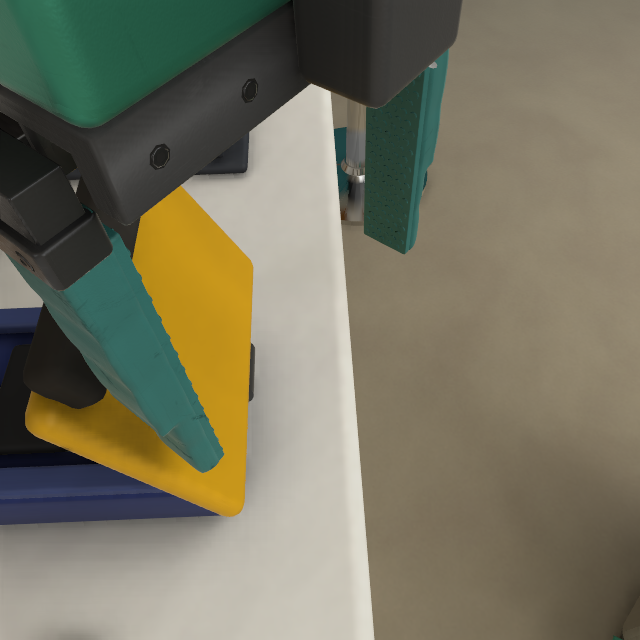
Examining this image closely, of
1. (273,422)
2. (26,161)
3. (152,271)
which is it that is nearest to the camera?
(26,161)

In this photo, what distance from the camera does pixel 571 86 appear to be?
2065 millimetres

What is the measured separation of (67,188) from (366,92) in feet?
0.19

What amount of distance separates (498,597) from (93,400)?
1142 mm

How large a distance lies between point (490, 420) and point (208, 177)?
1024 millimetres

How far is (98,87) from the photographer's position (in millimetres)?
85

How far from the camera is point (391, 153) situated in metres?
0.23

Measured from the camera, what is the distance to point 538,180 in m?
1.79

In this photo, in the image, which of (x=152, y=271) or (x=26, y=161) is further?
(x=152, y=271)

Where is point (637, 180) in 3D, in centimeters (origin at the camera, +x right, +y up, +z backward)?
(98.3, 43.2, -178.1)

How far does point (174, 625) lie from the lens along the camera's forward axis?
1.014 ft

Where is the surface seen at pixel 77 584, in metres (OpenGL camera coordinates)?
(-0.136, -0.148, -0.322)

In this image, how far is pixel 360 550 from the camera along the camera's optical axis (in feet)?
1.09

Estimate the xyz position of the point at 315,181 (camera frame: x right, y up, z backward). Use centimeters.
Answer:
(-0.4, 12.2, -50.6)

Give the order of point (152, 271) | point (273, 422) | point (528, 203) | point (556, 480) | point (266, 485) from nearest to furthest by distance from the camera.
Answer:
point (152, 271) → point (266, 485) → point (273, 422) → point (556, 480) → point (528, 203)

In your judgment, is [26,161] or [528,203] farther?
[528,203]

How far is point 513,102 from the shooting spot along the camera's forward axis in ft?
6.62

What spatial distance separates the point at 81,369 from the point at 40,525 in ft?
0.67

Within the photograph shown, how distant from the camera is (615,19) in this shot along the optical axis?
7.599 feet

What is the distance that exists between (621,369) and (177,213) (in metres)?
1.38

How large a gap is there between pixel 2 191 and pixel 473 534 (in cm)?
124.4

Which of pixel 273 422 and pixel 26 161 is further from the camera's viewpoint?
pixel 273 422

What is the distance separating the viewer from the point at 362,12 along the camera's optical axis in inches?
3.95
